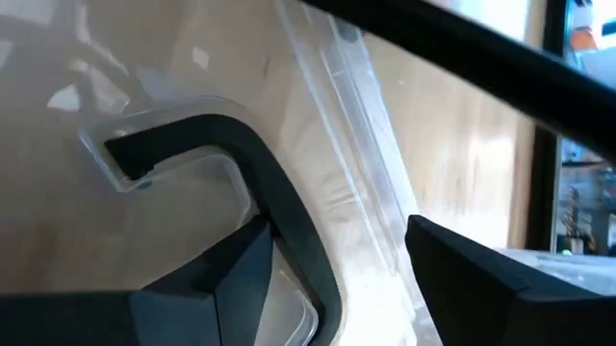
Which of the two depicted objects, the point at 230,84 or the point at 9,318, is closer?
the point at 9,318

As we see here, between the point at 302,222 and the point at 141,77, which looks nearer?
the point at 141,77

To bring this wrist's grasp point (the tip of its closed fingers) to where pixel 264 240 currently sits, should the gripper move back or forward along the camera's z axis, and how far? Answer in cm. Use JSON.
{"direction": "back", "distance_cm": 1.8}

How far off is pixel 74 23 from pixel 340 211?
4.16 inches

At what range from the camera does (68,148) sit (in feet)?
0.242

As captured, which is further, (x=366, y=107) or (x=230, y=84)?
(x=366, y=107)

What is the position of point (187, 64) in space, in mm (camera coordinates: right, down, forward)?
(-38, -32, 92)

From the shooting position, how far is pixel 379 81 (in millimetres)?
152

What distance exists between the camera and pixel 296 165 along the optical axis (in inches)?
4.68

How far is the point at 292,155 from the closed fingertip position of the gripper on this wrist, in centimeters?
3.3

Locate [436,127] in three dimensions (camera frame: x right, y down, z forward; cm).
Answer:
(7.4, -2.8, 18.8)

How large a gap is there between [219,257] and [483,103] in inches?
9.15

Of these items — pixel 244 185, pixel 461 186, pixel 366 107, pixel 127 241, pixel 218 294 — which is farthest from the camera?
pixel 461 186

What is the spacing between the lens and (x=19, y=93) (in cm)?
6.8

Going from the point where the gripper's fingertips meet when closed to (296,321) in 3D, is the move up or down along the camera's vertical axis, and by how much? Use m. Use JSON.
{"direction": "down", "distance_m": 0.038}

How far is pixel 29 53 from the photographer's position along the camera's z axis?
69mm

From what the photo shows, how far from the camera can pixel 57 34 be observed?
0.072m

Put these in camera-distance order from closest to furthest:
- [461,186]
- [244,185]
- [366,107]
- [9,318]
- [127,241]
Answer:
1. [9,318]
2. [127,241]
3. [244,185]
4. [366,107]
5. [461,186]

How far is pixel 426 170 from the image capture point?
0.181 meters

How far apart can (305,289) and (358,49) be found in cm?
10.7

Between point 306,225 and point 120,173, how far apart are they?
0.209 feet

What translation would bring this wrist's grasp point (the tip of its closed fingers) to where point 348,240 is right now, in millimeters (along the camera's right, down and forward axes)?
(5, 11, 29)

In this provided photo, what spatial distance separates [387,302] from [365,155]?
3.00 inches

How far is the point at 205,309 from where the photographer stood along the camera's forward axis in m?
0.055

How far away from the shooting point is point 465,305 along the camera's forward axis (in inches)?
2.86

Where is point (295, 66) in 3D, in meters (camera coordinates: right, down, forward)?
(-0.007, -0.040, 0.118)

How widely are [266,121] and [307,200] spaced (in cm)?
3.5
